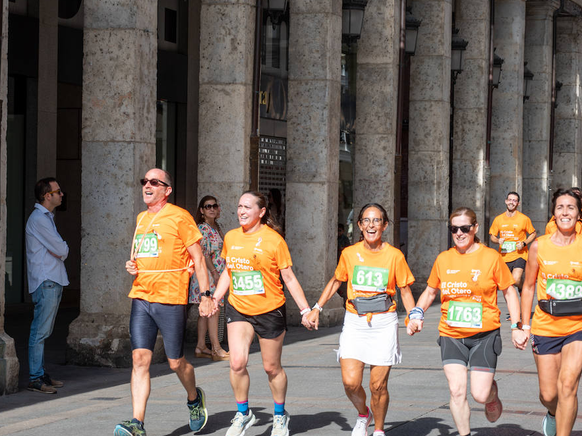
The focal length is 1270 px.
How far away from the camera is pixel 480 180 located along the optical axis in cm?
2454

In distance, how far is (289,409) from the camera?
9691 millimetres

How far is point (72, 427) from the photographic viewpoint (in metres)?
8.81

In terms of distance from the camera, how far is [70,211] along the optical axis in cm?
1850

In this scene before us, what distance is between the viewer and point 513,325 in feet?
26.1

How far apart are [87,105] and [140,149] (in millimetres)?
711

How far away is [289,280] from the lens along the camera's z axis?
28.0 ft

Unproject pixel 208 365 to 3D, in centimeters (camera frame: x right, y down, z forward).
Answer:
(-81, 146, 1250)

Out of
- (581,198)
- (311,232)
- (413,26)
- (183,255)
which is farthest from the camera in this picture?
(413,26)

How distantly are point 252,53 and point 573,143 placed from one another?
71.5 ft

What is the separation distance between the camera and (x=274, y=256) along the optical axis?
842 centimetres

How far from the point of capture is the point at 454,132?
82.3ft

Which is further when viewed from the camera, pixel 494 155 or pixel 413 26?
pixel 494 155

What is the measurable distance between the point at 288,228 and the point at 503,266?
9332 millimetres

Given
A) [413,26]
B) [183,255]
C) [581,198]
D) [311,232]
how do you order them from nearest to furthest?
[183,255] → [581,198] → [311,232] → [413,26]

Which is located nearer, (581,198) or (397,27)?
(581,198)

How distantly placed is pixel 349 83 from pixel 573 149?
30.7 ft

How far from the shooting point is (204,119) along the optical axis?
1514cm

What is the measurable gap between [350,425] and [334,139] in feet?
29.1

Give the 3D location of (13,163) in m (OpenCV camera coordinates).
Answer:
(-3.73, -0.73, 17.03)

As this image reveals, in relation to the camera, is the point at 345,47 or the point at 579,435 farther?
the point at 345,47

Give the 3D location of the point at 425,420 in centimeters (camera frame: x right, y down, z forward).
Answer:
(98, 147, 921)

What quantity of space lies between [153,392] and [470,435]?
3.20 meters
